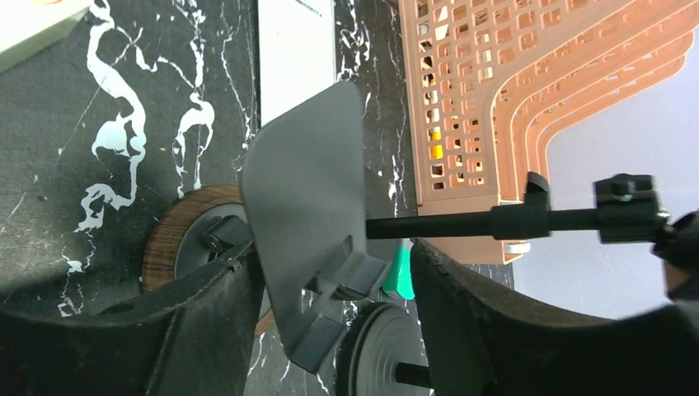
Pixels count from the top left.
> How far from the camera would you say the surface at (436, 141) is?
395 mm
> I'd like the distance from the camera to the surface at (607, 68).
428 mm
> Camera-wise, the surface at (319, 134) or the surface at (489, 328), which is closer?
the surface at (489, 328)
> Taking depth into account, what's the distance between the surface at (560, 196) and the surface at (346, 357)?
607 mm
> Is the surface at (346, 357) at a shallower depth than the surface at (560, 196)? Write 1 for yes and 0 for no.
1
